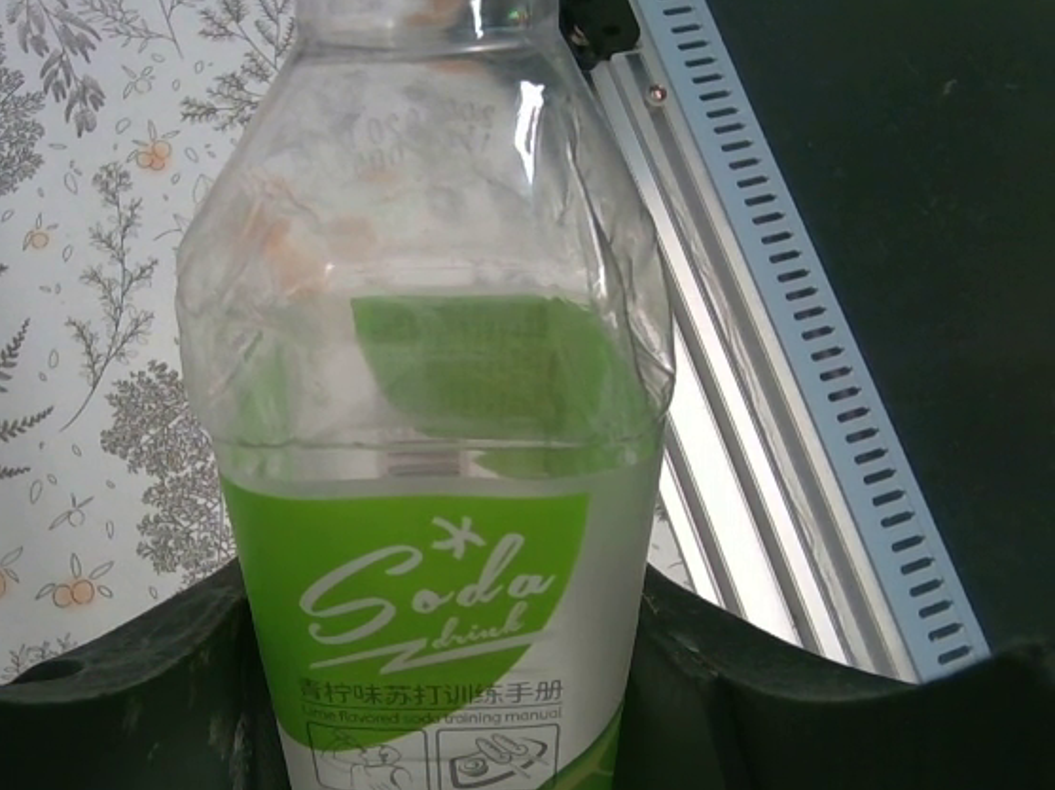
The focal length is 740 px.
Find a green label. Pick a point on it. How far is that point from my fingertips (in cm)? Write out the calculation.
Where the fingertips would meet: at (447, 534), depth ≈ 14.9 cm
Green label: at (404, 601), depth ≈ 8.1 cm
Ahead = object depth - fingertip depth = 8.1 - 14.9 = -6.8 cm
Right of the fingertips ≈ -0.5 cm
Down from the fingertips ≈ -0.1 cm
Straight-line distance = sqrt(ahead^2 + right^2 + down^2) = sqrt((-6.8)^2 + (-0.5)^2 + (-0.1)^2) = 6.8 cm
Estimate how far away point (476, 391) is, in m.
0.074
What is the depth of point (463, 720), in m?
0.090
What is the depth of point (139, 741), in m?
0.067
